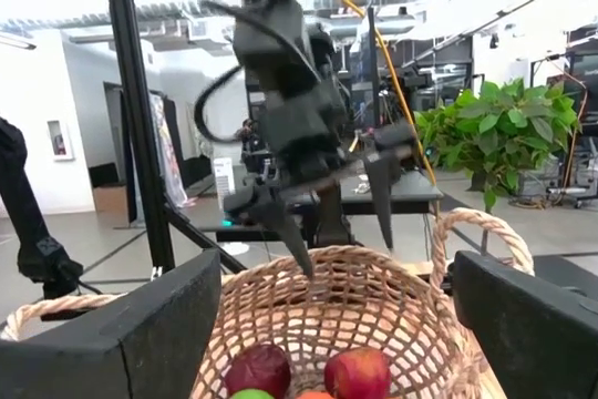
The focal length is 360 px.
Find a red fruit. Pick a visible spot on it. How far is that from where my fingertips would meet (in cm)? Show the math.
Where the fingertips would meet: at (344, 262), depth ≈ 10.9 cm
Red fruit: at (358, 371), depth ≈ 44.1 cm
Ahead = object depth - fingertip depth = 44.1 - 10.9 = 33.2 cm
Right of the fingertips ≈ 4.9 cm
Down from the fingertips ≈ 19.1 cm
Total distance = √(ahead² + right² + down²) = √(33.2² + 4.9² + 19.1²) = 38.6 cm
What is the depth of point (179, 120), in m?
5.652
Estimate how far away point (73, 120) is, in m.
5.008
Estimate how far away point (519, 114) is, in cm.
49.7
